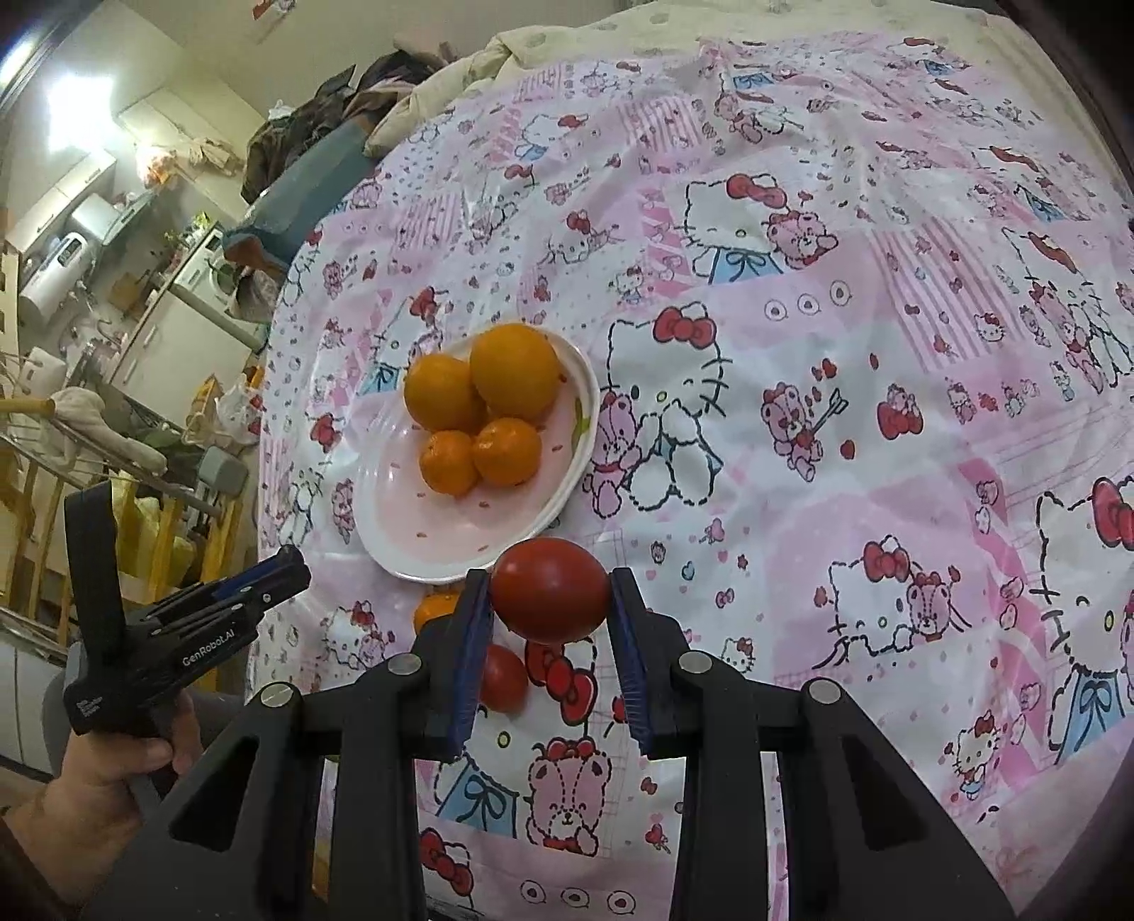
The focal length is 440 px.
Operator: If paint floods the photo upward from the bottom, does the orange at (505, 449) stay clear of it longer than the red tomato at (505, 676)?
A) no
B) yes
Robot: B) yes
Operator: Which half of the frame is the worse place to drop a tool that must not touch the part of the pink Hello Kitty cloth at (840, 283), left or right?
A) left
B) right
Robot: B) right
